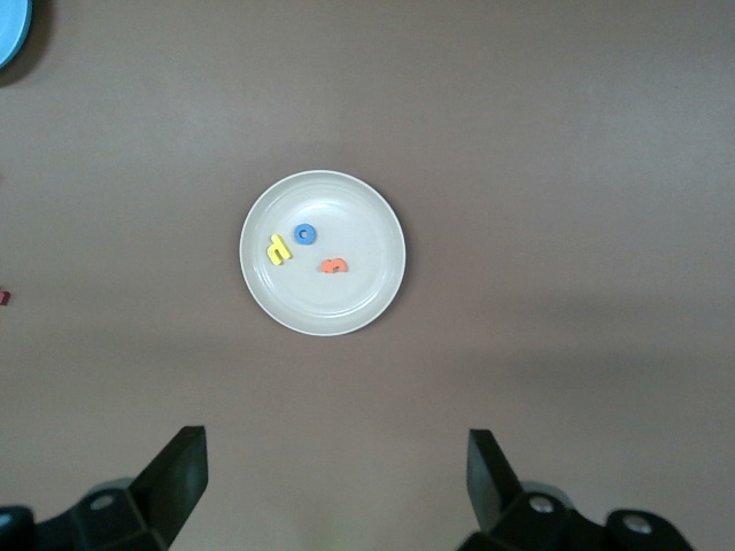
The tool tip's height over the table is 39.5 centimetres.
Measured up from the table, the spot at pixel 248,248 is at 2.0 centimetres.
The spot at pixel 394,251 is 1.8 centimetres above the table.
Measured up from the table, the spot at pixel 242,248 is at 2.6 centimetres.
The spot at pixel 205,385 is 0.0 centimetres above the table.
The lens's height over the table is 54.4 centimetres.
